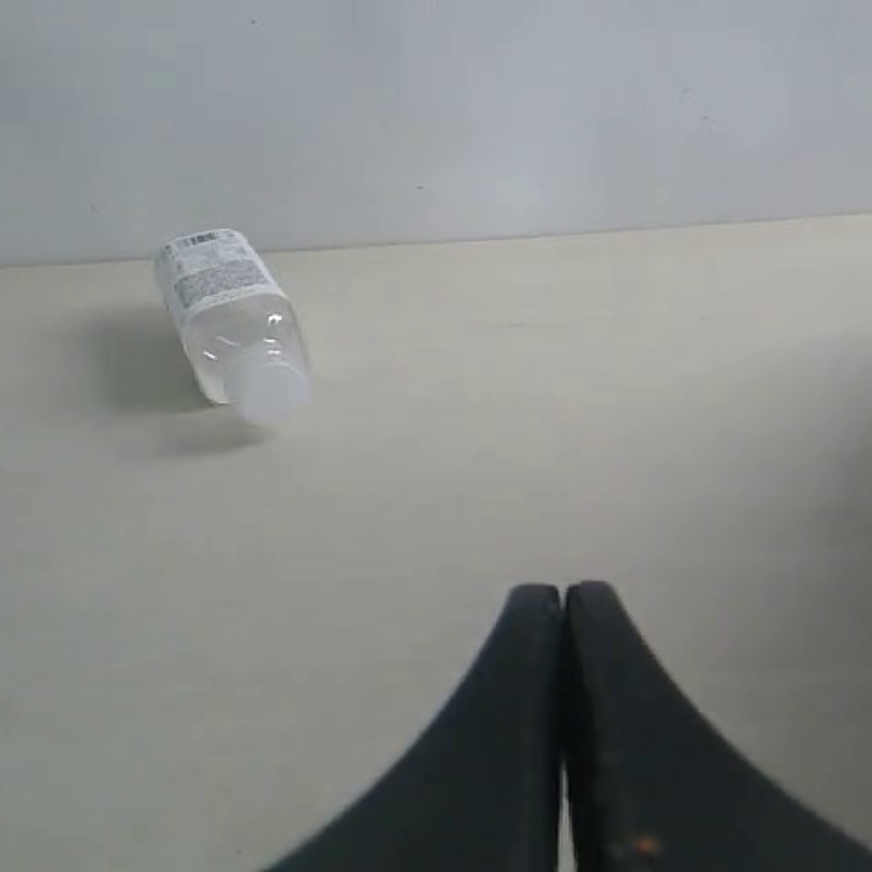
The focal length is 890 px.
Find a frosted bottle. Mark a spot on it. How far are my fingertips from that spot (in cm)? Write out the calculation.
Where the fingertips would meet: at (563, 652), depth ≈ 12.0 cm
Frosted bottle: at (229, 307), depth ≈ 44.0 cm
Forward = object depth − fingertip depth = 44.0 − 12.0 = 32.0 cm
Right of the fingertips ≈ -15.9 cm
Down from the fingertips ≈ -7.9 cm
Distance = √(forward² + right² + down²) = √(32.0² + (-15.9)² + (-7.9)²) = 36.6 cm
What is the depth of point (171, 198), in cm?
64.1
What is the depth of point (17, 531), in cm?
41.8
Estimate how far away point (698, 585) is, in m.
0.36
